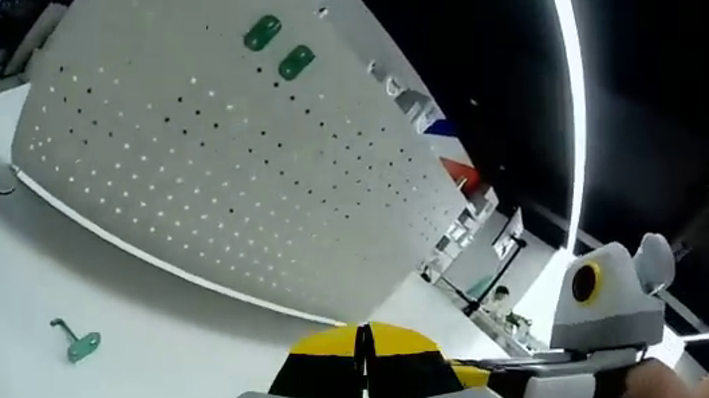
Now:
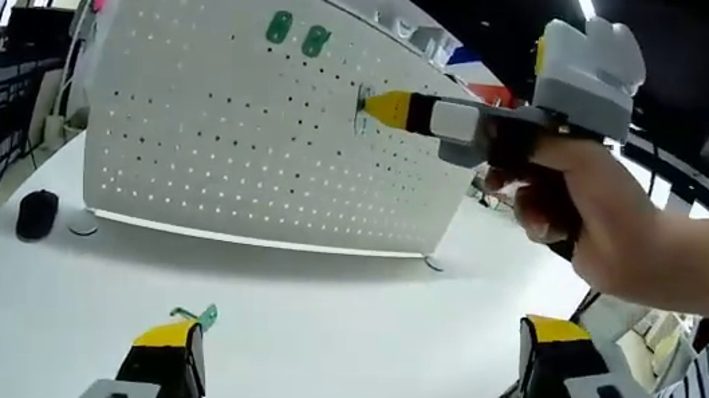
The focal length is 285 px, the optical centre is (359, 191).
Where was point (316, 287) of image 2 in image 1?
[222, 340]
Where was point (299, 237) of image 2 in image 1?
[217, 277]
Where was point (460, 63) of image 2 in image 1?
[437, 135]
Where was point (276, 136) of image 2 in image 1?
[220, 158]
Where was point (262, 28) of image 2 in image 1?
[243, 29]
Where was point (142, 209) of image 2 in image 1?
[60, 189]
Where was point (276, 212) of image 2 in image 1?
[198, 243]
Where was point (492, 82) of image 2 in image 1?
[463, 160]
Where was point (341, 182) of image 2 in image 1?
[278, 232]
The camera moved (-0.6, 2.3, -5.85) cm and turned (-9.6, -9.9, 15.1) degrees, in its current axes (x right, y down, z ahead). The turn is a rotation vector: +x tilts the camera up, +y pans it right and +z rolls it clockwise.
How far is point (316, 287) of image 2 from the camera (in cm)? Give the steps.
In image 1: (222, 340)
Lens distortion: too large to triangulate
Depth by eye: about 39.6 cm
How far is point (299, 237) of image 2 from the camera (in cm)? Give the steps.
In image 1: (217, 277)
Lens distortion: too large to triangulate
Depth by eye: about 46.4 cm
